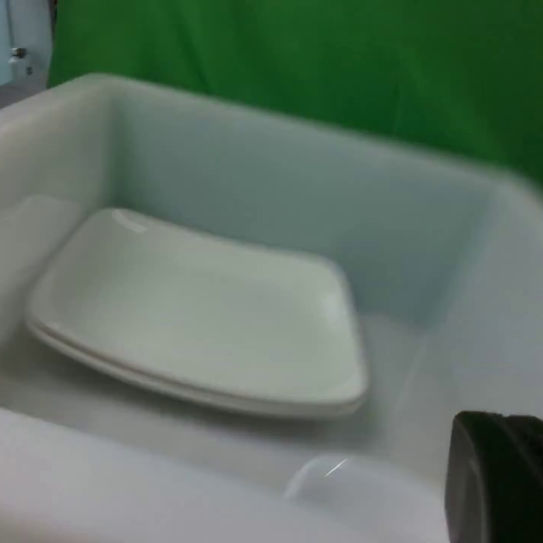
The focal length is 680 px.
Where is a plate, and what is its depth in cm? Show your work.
Location: (210, 317)
Edges: (42, 277), (361, 354)
Size in pixels = √((361 − 42)² + (354 − 277)²) = 328 px
True size ≈ 22.7 cm
Depth = focal length × true size / size in pixels = 680 × 22.7 / 328 = 47.1 cm
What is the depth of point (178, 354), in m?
0.45
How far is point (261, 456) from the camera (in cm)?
41.0
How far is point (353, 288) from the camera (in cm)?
63.3
